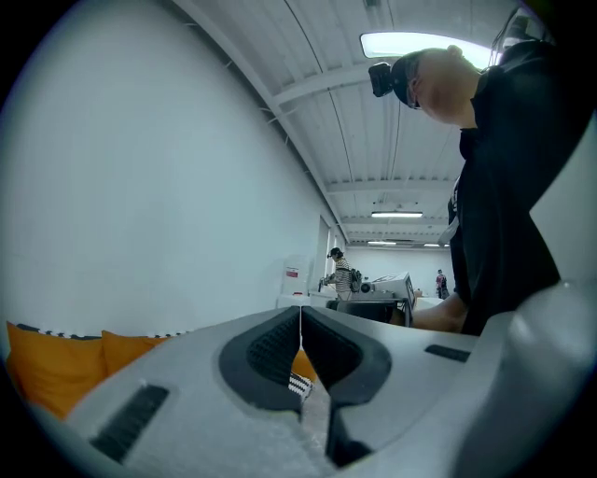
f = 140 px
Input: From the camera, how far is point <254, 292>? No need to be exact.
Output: 1.1 m
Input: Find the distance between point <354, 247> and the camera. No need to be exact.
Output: 4.5 m
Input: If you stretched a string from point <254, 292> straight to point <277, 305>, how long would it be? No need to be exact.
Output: 0.4 m
